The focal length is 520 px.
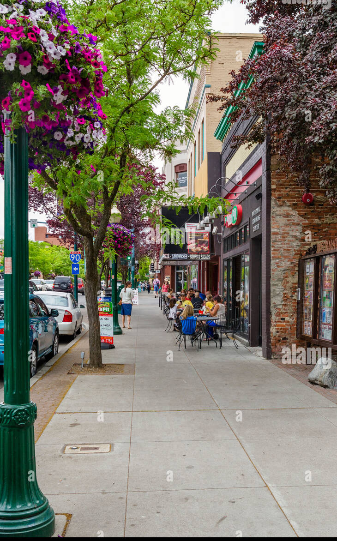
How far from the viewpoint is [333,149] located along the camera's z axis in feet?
27.0

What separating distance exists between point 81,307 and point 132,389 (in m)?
21.8

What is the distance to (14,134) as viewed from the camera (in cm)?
346

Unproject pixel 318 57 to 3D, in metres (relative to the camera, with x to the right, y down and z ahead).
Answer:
(2.54, -3.61, 8.72)

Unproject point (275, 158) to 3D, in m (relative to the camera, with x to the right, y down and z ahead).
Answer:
(2.49, -2.61, 12.01)

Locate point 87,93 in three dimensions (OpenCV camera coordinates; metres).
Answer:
(-0.56, -1.22, 3.55)

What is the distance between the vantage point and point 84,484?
4.80m

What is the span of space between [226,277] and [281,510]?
15.7m

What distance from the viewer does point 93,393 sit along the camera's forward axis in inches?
336

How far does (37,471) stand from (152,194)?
6457mm

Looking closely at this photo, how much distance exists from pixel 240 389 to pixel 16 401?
18.7 feet

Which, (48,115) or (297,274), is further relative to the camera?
(297,274)

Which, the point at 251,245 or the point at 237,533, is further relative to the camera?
the point at 251,245

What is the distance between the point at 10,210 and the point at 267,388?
633cm

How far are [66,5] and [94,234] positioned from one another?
5779mm

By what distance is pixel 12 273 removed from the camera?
3611mm

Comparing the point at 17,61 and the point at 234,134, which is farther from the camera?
the point at 234,134

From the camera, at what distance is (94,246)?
10755 mm

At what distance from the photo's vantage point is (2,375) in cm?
1051

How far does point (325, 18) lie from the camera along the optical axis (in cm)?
885

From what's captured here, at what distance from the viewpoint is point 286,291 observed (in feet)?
39.6
